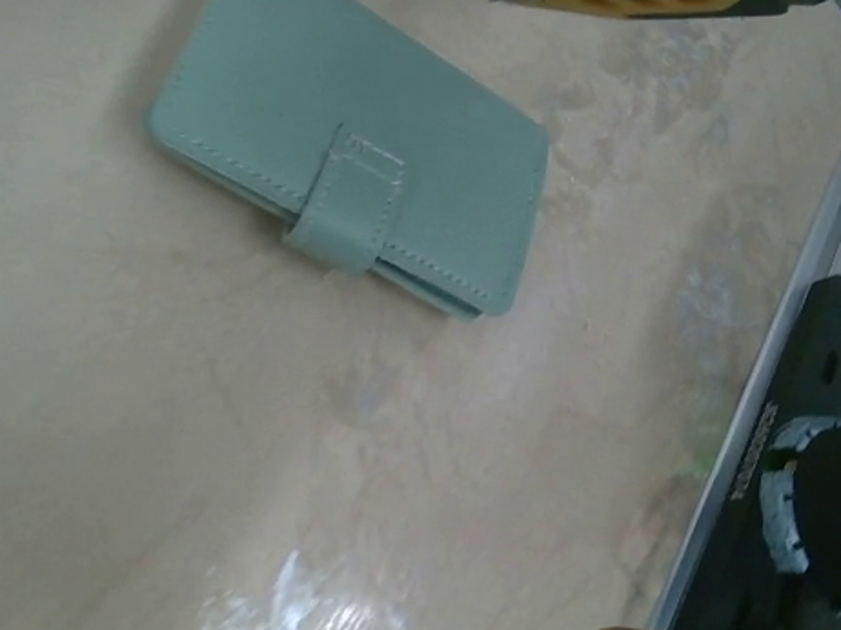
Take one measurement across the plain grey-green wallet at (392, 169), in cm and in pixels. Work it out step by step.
Actual size ≈ 10.4 cm
Edge pixels: (192, 35), (525, 258)
Size in pixels = √((525 - 192)² + (258 - 35)²) = 401 px
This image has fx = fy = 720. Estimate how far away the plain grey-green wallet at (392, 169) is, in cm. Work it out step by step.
Distance from the camera = focal length × actual size / size in pixels = 720 × 10.4 / 401 = 18.7 cm
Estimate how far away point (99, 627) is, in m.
0.16
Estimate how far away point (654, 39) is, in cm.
28.3
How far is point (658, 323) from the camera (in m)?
0.26
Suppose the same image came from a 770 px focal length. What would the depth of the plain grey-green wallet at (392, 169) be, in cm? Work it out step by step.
Distance from the camera = focal length × actual size / size in pixels = 770 × 10.4 / 401 = 20.0 cm
